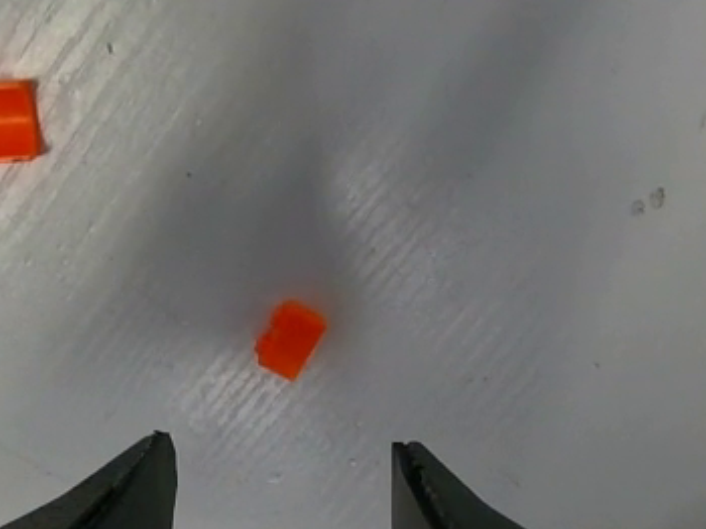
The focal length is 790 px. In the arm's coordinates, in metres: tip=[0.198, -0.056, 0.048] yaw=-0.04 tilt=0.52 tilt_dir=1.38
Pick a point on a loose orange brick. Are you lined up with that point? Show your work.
Loose orange brick: at (291, 338)
Going straight down, the gripper lands at: (274, 374)
Offset right in the picture ≈ 0.004 m
Offset up in the picture ≈ 0.009 m
Picture right, in the arm's axes = (cos(yaw), sin(yaw)) = (cos(-0.04), sin(-0.04)) = (0.999, -0.040)
Picture up, in the arm's axes = (-sin(yaw), cos(yaw)) = (0.040, 0.999)
Move = offset right * picture right + offset up * picture up = 0.004 * (0.999, -0.040) + 0.009 * (0.040, 0.999) = (0.004, 0.009) m
Target = tip + move = (0.198, -0.056) + (0.004, 0.009) = (0.202, -0.047) m
Distance to move = sqrt(0.004^2 + 0.009^2) = 0.010 m
Lined up (within 0.02 m)? 0.010 < 0.02, so yes
